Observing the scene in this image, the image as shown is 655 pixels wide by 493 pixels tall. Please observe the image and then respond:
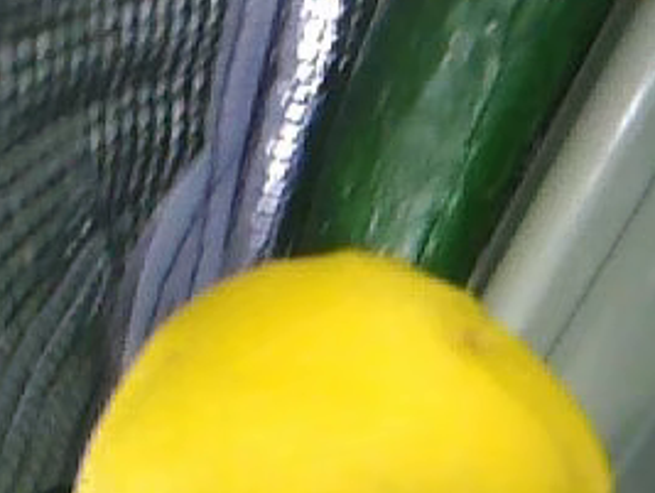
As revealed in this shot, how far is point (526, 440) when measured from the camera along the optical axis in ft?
0.292

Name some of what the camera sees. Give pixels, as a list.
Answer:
- cucumber (509, 13)

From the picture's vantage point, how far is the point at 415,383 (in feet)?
0.287

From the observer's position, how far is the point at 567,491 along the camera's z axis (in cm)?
9.1

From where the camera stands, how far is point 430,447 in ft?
0.278

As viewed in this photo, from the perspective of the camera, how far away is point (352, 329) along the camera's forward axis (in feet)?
0.300

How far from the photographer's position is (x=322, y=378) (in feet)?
0.289

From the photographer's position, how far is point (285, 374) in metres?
0.089

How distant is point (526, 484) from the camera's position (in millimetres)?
88
